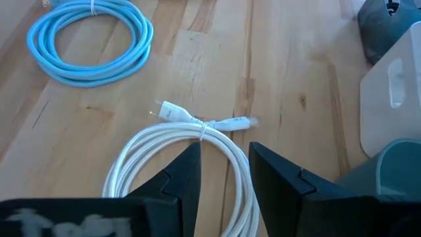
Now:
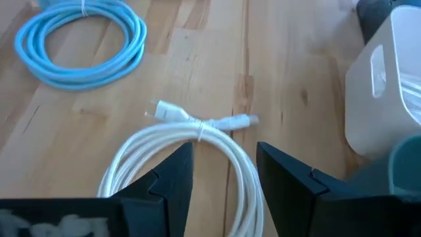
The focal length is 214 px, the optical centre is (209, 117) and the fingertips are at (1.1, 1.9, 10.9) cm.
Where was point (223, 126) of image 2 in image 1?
[224, 127]
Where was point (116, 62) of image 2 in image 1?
[122, 62]
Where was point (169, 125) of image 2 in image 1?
[172, 124]
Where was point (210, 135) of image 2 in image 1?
[212, 136]
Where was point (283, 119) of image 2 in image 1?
[282, 122]
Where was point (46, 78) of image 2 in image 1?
[55, 74]
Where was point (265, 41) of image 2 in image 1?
[267, 46]
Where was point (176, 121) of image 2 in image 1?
[179, 121]
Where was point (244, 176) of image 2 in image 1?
[242, 175]
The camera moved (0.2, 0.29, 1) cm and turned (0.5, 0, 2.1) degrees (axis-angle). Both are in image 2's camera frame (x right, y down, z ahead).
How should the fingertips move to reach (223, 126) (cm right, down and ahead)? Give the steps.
Same point in image 1: (224, 127)
Lens distortion: small
Corrected for the turn = (224, 127) rotated by (-0.5, 0, -2.1) degrees = (224, 128)
Shift in y = 128 - 126 = 2 px, too small to triangulate
Estimated depth: about 21.7 cm
Right of the camera = (x - centre x) * depth / focal length = (223 - 209) * 21.7 / 214 = 1.4 cm
Down from the camera = (y - centre y) * depth / focal length = (126 - 117) * 21.7 / 214 = 0.9 cm
Offset = (right, down, depth) - fingertips = (1.4, 0.9, 21.7) - (1.1, 1.9, 10.9) = (0.3, -1.0, 10.8) cm
Would closing now pinch that exact spot? no
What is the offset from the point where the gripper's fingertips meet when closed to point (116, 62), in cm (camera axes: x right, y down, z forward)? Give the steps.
Same point in image 1: (122, 62)
Lens distortion: small
Corrected for the turn = (122, 62) rotated by (-0.5, 0, -2.1) degrees = (120, 67)
Shift in y = 67 - 62 = 5 px, too small to triangulate
Estimated depth: about 23.9 cm
Right of the camera = (x - centre x) * depth / focal length = (116 - 209) * 23.9 / 214 = -10.4 cm
Down from the camera = (y - centre y) * depth / focal length = (62 - 117) * 23.9 / 214 = -6.1 cm
Offset = (right, down, depth) - fingertips = (-10.4, -6.1, 23.9) - (1.1, 1.9, 10.9) = (-11.5, -8.0, 13.0) cm
Would closing now pinch that exact spot? no
